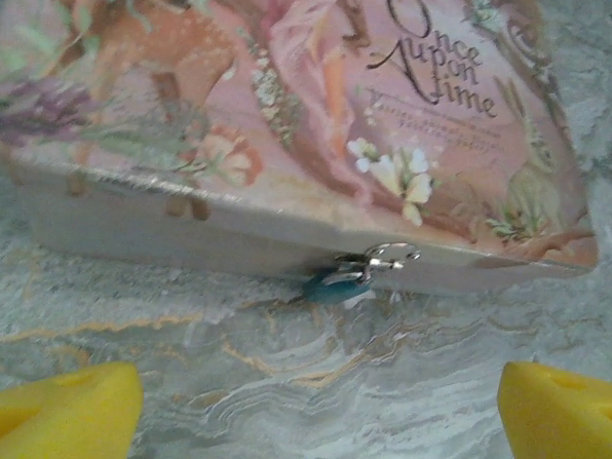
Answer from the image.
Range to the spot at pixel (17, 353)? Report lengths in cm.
It's about 14.7 cm away.

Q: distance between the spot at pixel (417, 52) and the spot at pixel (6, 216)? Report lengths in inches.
roughly 7.0 in

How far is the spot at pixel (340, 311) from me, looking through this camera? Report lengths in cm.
Roughly 21.8 cm from the viewpoint.

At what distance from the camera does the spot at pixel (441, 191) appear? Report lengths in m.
It's roughly 0.152 m from the lens.

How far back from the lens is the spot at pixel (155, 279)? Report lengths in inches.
The spot at pixel (155, 279) sits about 7.0 in away.

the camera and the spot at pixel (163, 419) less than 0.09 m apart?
No.

